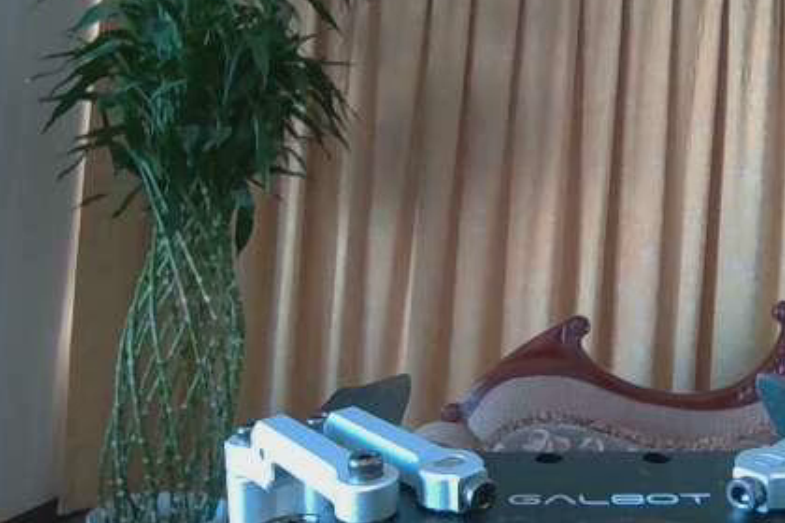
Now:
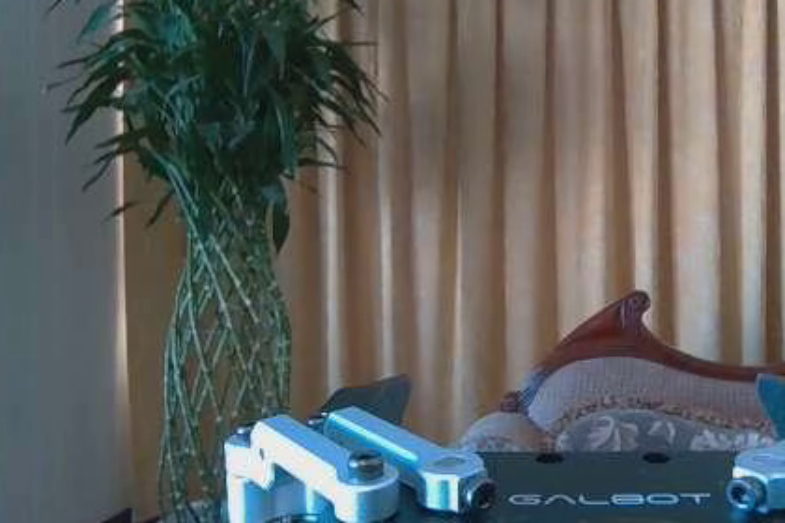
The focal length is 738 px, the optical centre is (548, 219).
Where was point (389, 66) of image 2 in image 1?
[360, 86]
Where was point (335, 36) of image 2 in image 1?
[312, 53]
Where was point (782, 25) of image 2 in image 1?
[730, 81]
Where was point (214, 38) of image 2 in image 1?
[199, 45]
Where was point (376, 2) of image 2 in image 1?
[353, 25]
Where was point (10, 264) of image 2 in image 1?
out of view
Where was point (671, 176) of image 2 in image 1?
[619, 212]
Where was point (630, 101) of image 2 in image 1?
[586, 139]
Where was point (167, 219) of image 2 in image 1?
[132, 213]
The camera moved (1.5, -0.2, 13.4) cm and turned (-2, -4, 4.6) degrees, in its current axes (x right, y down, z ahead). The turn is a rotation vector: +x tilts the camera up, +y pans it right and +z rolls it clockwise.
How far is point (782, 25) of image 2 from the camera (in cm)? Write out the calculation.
In image 1: (730, 81)
Lens distortion: small
With the camera's turn undone = (730, 81) rotated by (2, 4, -4.6) degrees = (774, 34)
Disparity in y = 34 − 25 = 9 px, too small to triangulate
Depth by eye ≈ 232.2 cm
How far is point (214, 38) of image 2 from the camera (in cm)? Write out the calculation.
In image 1: (199, 45)
Lens distortion: small
With the camera's turn undone = (199, 45) rotated by (2, 4, -4.6) degrees = (244, 49)
Disparity in x = 244 − 214 = 30 px
Pixels from centre = 244 − 548 = -304 px
Depth = (focal length × move right − pixels from centre × move ahead) ÷ disparity = (738 × 1.5 − (-304) × 13.4) ÷ 30 = (1107 − (-4073.6)) ÷ 30 = 5180.6 ÷ 30 = 172.7 cm
